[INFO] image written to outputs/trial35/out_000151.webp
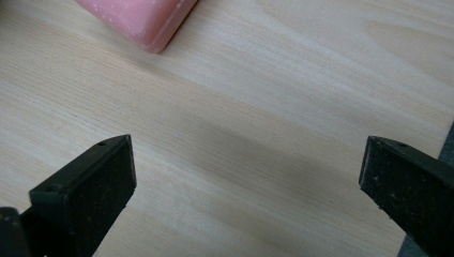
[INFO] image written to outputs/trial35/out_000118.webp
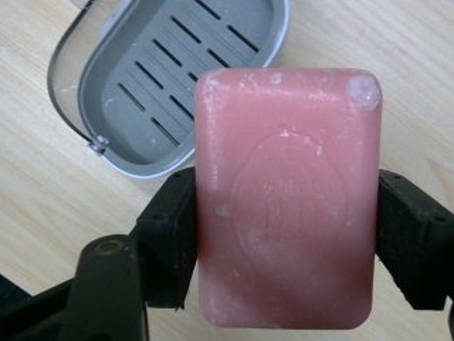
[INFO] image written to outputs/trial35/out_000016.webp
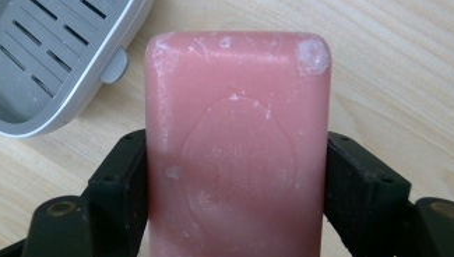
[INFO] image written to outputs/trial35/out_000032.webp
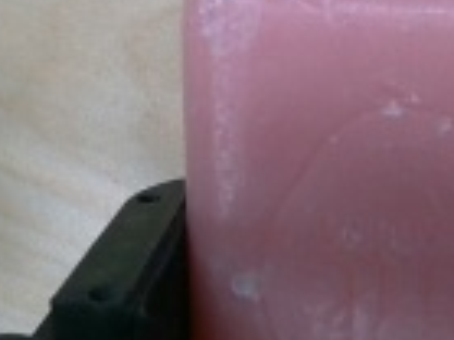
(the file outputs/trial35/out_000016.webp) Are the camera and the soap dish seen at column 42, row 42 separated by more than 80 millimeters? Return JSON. {"result": true}
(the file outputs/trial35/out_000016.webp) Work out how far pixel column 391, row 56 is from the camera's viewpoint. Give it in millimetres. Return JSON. {"result_mm": 197}
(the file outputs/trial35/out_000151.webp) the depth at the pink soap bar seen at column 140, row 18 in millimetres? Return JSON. {"result_mm": 113}
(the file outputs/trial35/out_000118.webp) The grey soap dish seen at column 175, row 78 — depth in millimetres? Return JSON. {"result_mm": 177}
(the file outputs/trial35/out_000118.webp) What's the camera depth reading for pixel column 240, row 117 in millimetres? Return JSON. {"result_mm": 80}
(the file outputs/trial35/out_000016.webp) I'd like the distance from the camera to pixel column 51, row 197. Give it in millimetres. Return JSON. {"result_mm": 204}
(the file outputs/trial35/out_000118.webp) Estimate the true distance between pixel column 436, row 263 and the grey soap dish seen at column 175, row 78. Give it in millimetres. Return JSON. {"result_mm": 153}
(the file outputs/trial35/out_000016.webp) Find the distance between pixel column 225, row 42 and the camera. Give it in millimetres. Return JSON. {"result_mm": 79}
